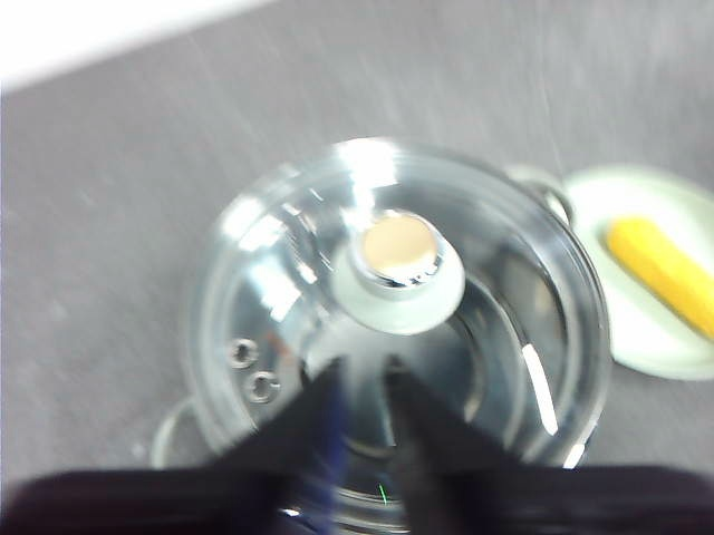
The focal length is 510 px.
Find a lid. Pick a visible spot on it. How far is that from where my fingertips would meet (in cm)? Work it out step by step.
Where the fingertips would meet: at (364, 370), depth ≈ 13.3 cm
Lid: at (484, 284), depth ≈ 37.1 cm
Ahead = object depth − fingertip depth = 37.1 − 13.3 = 23.8 cm
Right of the fingertips ≈ 8.8 cm
Down from the fingertips ≈ -1.5 cm
Distance = √(ahead² + right² + down²) = √(23.8² + 8.8² + (-1.5)²) = 25.4 cm
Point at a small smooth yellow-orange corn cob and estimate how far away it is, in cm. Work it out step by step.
Position in the image: (638, 244)
Opposite edges: (653, 292), (686, 254)
Size in pixels = √((686 − 653)² + (292 − 254)²) = 50 px
True size ≈ 4.1 cm
Depth = focal length × true size ÷ size in pixels = 510 × 4.1 ÷ 50 = 41.8 cm
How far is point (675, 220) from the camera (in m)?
0.485
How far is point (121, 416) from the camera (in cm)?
40.7
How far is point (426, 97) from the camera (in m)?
0.602
